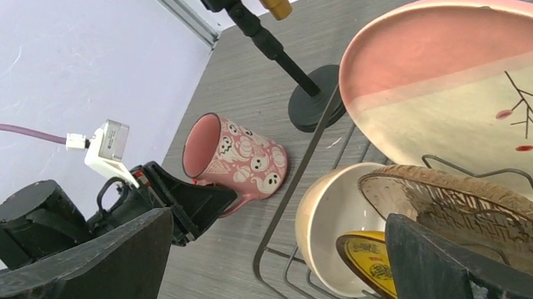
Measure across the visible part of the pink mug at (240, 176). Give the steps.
Physical size ≈ 13.3 cm
Edges: (184, 149), (274, 192)
Apparent size = √((274 - 184)² + (192 - 149)²) = 100 px
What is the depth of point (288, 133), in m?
0.569
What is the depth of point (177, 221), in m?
0.413
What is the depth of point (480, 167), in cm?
29.9
